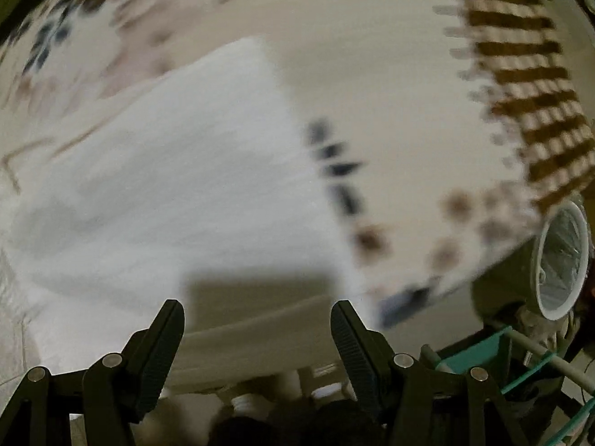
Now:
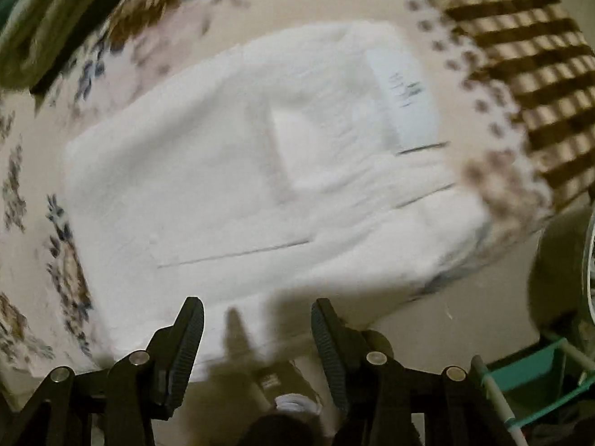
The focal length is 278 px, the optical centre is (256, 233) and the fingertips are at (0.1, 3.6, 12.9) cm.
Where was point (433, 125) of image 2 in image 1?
[455, 152]
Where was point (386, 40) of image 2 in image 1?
[421, 60]
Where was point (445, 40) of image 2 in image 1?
[472, 70]
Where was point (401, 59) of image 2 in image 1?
[433, 83]
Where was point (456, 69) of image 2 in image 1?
[477, 100]
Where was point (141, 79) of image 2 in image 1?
[124, 46]
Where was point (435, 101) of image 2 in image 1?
[458, 129]
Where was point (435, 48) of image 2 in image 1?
[462, 77]
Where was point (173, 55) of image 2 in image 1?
[176, 21]
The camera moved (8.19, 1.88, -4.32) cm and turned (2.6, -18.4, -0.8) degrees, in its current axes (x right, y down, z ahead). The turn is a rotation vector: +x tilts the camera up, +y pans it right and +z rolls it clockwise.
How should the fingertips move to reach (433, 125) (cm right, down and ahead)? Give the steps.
Same point in image 1: (455, 152)
Lens distortion: too large to triangulate
Depth ≈ 14.9 cm
Right of the camera ≈ 12.0 cm
Down from the camera ≈ -7.3 cm
Offset = (right, down, depth) − fingertips = (12.0, -7.3, 14.9) − (0.1, 3.6, 12.9) = (11.9, -10.9, 2.0) cm
Would the fingertips close on that exact spot? no
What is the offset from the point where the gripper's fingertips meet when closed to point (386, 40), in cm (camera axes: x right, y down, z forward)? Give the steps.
Same point in image 1: (421, 60)
Lens distortion: too large to triangulate
Depth ≈ 15.4 cm
Right of the camera ≈ 9.7 cm
Down from the camera ≈ -14.4 cm
Offset = (right, down, depth) − fingertips = (9.7, -14.4, 15.4) − (0.1, 3.6, 12.9) = (9.6, -18.0, 2.5) cm
Would the fingertips close on that exact spot? no
